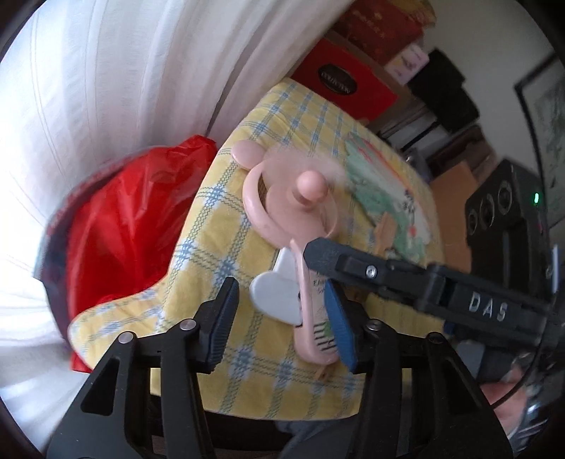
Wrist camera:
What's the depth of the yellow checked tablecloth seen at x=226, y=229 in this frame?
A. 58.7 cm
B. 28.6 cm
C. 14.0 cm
C. 14.0 cm
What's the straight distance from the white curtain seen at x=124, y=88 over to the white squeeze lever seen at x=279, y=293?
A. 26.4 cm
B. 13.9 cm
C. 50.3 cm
A. 26.4 cm
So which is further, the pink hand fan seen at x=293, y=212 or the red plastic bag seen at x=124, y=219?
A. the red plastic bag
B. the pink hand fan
A. the red plastic bag
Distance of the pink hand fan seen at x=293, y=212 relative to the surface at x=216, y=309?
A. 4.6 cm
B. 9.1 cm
B. 9.1 cm
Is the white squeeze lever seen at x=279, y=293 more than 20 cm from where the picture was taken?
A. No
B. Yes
A. No
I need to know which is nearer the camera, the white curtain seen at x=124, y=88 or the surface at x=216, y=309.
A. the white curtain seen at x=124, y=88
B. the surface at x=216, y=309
B. the surface at x=216, y=309
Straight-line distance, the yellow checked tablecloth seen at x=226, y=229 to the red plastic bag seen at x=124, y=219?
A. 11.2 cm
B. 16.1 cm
B. 16.1 cm
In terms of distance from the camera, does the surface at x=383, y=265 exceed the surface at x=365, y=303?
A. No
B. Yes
A. No
